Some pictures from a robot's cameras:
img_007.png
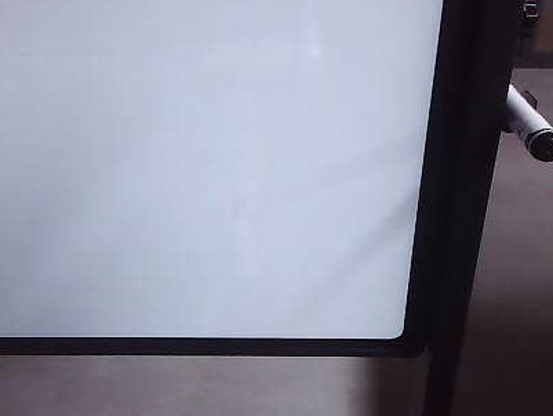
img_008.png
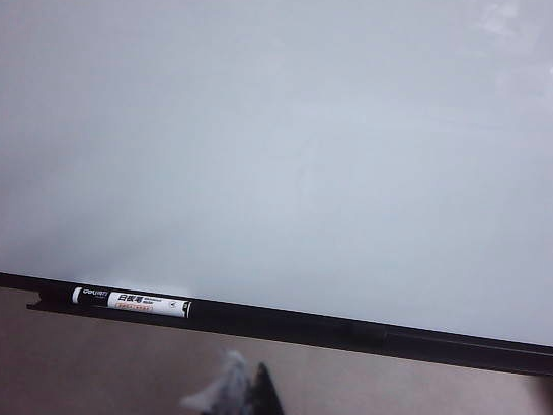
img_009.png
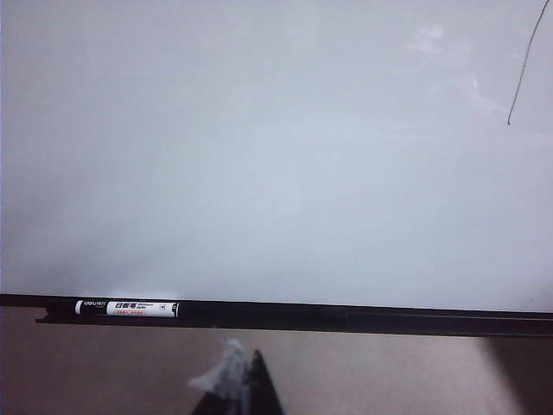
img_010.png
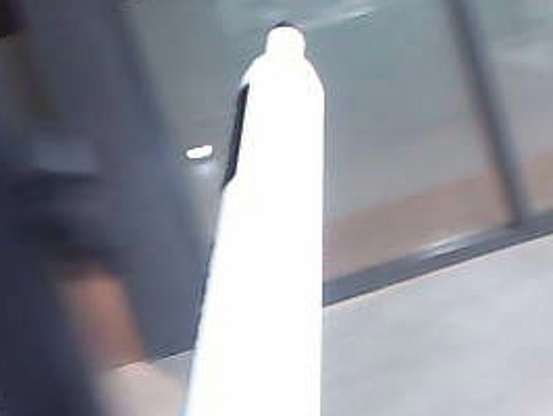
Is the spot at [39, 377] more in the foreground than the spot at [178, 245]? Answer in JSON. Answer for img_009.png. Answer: {"result": false}
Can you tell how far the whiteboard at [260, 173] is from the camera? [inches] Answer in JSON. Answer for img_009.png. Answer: {"result_in": 15.5}
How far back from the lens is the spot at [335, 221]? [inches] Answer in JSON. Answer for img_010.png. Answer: {"result_in": 117.9}
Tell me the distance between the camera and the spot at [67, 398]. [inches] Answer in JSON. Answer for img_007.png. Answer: {"result_in": 53.5}
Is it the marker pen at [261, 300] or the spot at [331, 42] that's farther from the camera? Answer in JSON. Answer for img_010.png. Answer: {"result": "spot at [331, 42]"}
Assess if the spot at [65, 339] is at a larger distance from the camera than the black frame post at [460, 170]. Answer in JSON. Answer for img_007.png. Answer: {"result": true}
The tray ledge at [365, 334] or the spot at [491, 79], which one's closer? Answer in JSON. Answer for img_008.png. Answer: {"result": "spot at [491, 79]"}
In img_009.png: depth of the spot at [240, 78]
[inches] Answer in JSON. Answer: {"result_in": 14.0}
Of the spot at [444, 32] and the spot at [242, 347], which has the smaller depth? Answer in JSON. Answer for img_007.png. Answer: {"result": "spot at [444, 32]"}
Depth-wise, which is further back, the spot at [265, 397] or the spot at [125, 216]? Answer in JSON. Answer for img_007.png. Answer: {"result": "spot at [265, 397]"}
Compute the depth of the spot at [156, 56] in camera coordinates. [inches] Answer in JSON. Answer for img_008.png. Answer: {"result_in": 14.4}
